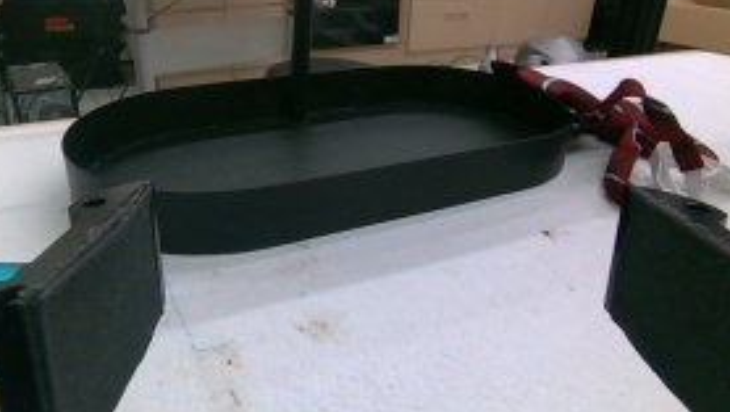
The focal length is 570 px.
the spot at (269, 30) distance from lens (m) ... 2.01
depth reading for the spot at (193, 156) (m) ... 0.34
sensor-to-spot at (542, 366) distance (m) ... 0.20
proximity winner the spot at (340, 32) vs the spot at (224, 19) ... spot at (224, 19)
proximity winner the spot at (678, 11) vs the spot at (589, 384) ... spot at (589, 384)
dist the spot at (269, 30) to the spot at (340, 32) (m) ... 0.48
Euclidean the spot at (589, 384)–the spot at (224, 19) (m) ... 2.02
